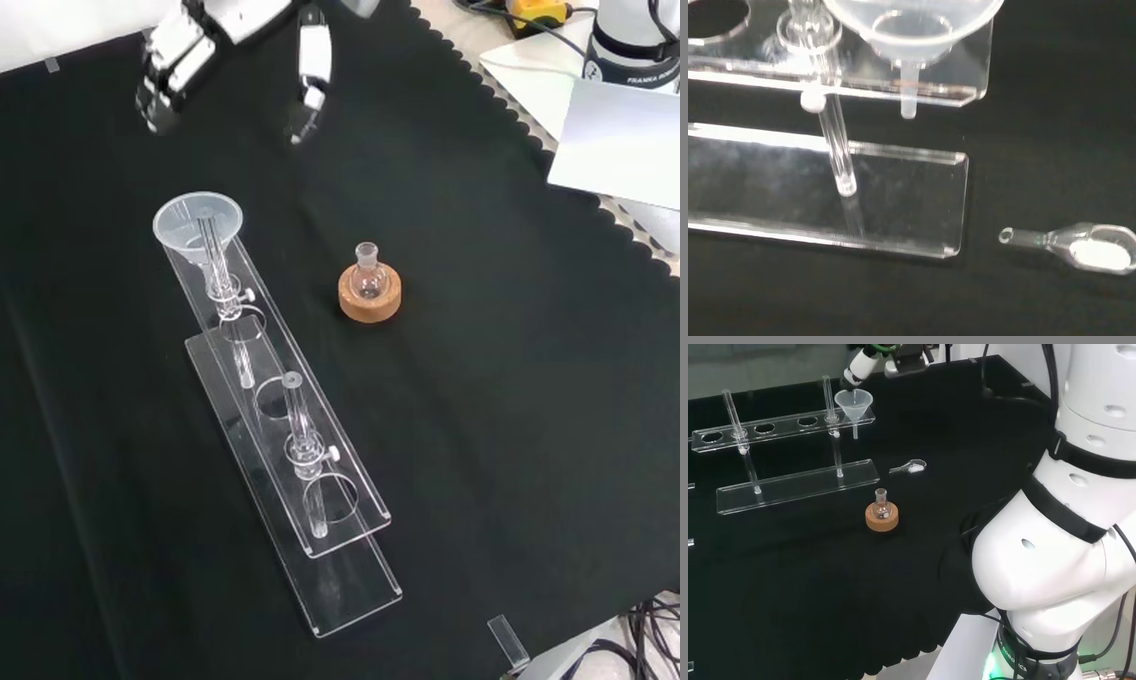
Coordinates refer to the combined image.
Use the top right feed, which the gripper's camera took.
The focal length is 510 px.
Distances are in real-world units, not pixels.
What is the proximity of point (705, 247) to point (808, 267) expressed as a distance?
0.276ft

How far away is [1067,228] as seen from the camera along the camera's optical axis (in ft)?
1.32

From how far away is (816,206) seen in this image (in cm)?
42.2

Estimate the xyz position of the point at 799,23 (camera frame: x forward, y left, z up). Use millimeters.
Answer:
(274, 60, 77)

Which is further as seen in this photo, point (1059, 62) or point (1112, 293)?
point (1059, 62)

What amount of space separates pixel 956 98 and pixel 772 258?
0.22 meters

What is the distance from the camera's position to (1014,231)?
409 mm

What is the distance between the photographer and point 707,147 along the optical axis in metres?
0.46

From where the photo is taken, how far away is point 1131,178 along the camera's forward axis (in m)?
0.44

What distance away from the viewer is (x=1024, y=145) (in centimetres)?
45.6

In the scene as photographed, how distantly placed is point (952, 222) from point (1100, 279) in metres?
0.12

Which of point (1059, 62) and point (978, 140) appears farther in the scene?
point (1059, 62)

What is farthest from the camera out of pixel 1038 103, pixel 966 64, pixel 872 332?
pixel 1038 103

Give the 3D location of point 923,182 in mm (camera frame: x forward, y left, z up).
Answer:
(434, -10, -13)

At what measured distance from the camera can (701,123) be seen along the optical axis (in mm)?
470

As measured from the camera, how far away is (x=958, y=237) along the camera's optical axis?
1.335 feet

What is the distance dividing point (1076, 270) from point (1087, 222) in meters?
0.04
